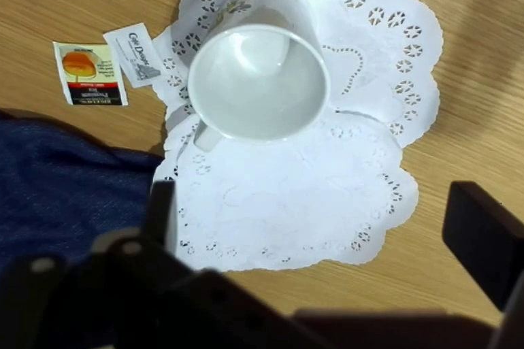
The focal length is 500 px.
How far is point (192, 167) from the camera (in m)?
0.481
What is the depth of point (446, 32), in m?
0.383
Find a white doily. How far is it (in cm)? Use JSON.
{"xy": [294, 202], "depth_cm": 51.4}
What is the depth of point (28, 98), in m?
0.473
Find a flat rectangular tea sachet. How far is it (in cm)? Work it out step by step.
Pixel: (89, 75)
Endpoints: (59, 73), (120, 75)
Size in the image = √((120 − 59)² + (75 − 73)²) = 61 px
Real size ≈ 5.6 cm
Distance = focal length × real size / size in the image = 500 × 5.6 / 61 = 45.9 cm
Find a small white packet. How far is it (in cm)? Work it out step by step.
Pixel: (133, 56)
Endpoints: (123, 28), (148, 85)
Size in the image = √((148 − 123)² + (85 − 28)²) = 62 px
Real size ≈ 5.5 cm
Distance = focal length × real size / size in the image = 500 × 5.5 / 62 = 44.4 cm
